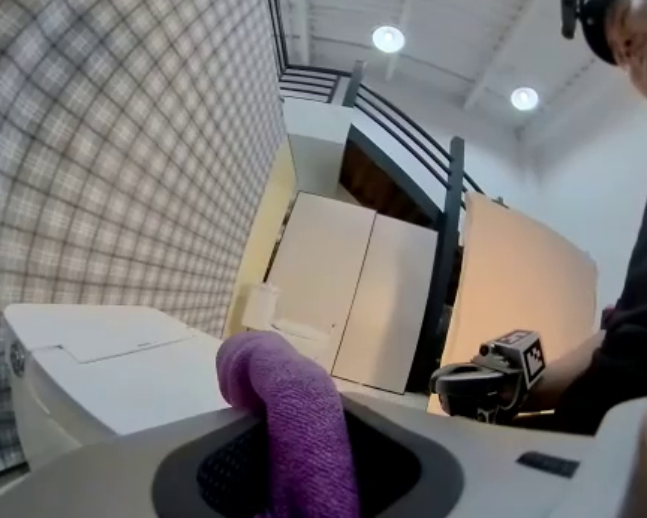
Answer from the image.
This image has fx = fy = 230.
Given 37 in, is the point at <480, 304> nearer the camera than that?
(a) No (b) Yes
a
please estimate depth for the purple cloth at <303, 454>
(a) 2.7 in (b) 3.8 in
a
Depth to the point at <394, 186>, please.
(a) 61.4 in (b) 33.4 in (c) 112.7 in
c
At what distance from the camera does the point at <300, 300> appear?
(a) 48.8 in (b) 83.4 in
b
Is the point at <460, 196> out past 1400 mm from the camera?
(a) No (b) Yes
b
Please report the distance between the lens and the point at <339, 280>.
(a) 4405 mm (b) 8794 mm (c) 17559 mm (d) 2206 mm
d
